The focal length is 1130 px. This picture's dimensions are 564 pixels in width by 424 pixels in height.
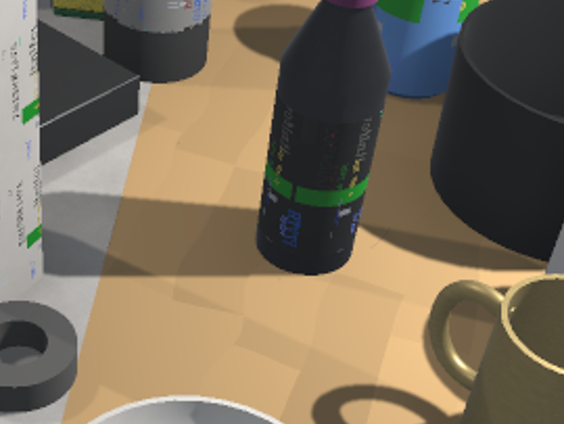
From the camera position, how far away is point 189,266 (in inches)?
25.81

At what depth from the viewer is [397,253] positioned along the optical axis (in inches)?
27.08

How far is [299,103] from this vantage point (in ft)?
1.959

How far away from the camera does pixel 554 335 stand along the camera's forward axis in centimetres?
56.7

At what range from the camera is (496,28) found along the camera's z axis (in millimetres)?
765

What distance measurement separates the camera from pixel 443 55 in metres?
0.803

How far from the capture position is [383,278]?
0.668 m

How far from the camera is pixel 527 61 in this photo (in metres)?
0.797
